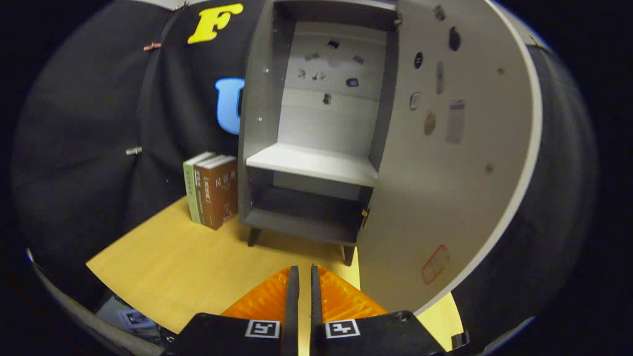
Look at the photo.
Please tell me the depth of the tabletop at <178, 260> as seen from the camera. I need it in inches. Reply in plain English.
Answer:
It's 17.4 inches away.
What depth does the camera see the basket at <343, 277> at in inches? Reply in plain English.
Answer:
I can't see the basket here.
